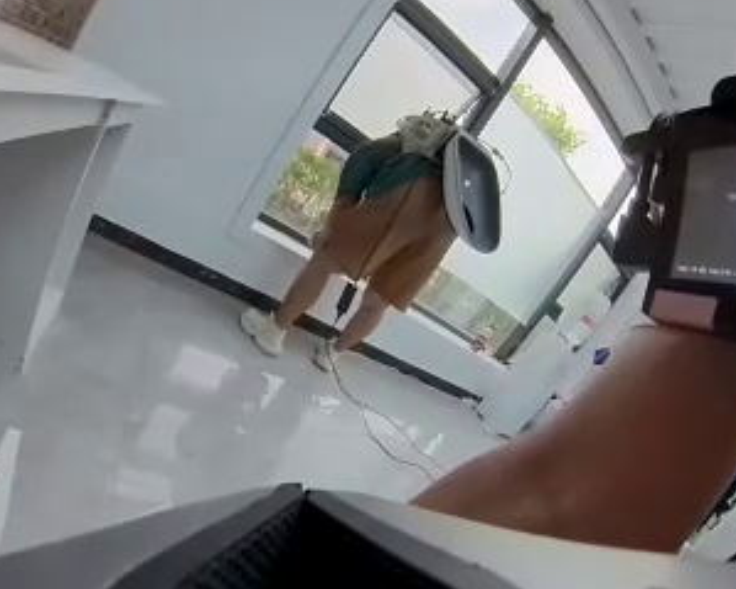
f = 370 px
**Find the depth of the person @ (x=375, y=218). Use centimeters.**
I'd estimate 154.6 centimeters.

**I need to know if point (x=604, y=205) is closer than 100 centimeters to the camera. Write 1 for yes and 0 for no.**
0

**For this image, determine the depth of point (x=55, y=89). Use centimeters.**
I'd estimate 16.7 centimeters.

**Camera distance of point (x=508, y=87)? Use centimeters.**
Looks like 232.3 centimeters.

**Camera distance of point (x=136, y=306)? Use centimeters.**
Around 128.2 centimeters.

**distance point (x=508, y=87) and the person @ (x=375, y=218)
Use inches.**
I get 63.5 inches.

